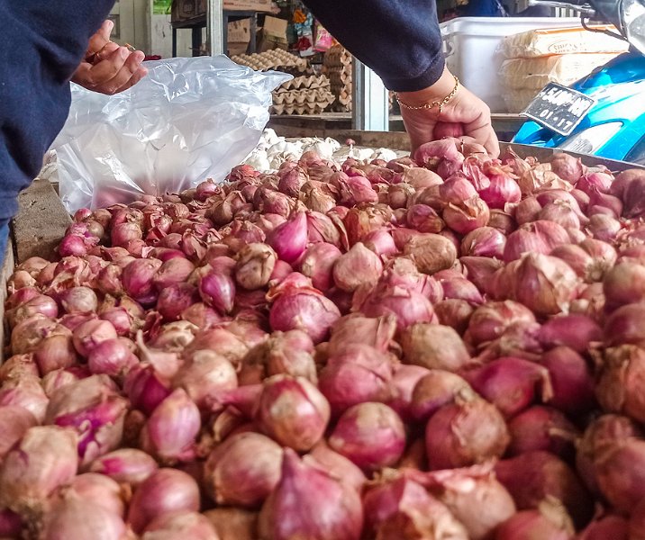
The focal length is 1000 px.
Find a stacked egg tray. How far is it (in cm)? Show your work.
Pixel: (275, 62)
Endpoints: (231, 57), (310, 66)
Apparent span = √((310 - 231)² + (66 - 57)²) = 80 px
Physical span ≈ 26.9 cm
Depth = focal length · physical span / apparent span = 1000 · 26.9 / 80 = 336.2 cm
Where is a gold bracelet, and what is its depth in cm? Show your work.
Pixel: (432, 103)
Endpoints: (402, 106), (456, 93)
Apparent span = √((456 - 402)² + (106 - 93)²) = 56 px
Physical span ≈ 7.5 cm
Depth = focal length · physical span / apparent span = 1000 · 7.5 / 56 = 133.9 cm
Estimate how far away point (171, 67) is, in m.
1.65
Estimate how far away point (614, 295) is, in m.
0.88
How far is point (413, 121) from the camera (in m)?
1.40
